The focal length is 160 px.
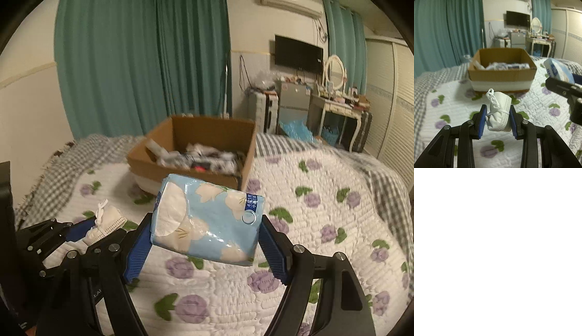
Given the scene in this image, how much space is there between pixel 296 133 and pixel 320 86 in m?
0.995

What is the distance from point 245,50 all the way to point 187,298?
2.224 metres

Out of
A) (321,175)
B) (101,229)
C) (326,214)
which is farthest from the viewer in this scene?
(321,175)

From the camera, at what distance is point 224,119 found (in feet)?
1.159

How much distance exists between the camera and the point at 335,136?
5.059 ft

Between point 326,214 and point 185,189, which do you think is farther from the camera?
point 326,214

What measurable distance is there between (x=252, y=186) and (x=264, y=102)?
59.23 inches

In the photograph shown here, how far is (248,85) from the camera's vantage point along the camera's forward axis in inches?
69.93

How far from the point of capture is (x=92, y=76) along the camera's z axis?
705 mm

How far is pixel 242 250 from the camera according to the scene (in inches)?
3.68

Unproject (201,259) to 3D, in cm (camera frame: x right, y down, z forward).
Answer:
(-1.1, 14.3, 23.5)

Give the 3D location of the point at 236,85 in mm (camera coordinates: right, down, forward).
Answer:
(377, -1135, 1805)

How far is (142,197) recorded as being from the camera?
0.338 metres

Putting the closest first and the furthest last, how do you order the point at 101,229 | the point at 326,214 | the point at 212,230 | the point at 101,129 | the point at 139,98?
the point at 212,230, the point at 101,229, the point at 326,214, the point at 101,129, the point at 139,98

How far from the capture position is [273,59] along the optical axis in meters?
1.498

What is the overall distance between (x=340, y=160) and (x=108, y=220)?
0.531 metres

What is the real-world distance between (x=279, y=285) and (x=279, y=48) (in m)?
2.223

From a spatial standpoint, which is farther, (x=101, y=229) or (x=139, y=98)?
(x=139, y=98)

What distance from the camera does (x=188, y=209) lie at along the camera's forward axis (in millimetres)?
102

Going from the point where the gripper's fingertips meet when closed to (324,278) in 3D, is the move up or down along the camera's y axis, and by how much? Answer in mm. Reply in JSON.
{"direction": "down", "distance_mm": 20}

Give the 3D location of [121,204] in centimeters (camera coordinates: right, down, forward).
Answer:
(-19.4, 7.0, 31.9)

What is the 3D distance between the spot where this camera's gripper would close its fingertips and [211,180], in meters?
0.106

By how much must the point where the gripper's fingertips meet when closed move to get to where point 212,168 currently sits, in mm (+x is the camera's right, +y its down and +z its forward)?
(8, -45, 123)

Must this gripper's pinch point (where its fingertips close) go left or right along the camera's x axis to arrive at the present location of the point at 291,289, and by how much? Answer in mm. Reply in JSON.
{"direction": "right", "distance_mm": 33}

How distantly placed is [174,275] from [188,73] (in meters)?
2.162

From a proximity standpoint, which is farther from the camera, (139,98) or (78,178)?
(139,98)

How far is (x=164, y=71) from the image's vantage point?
1.693 m
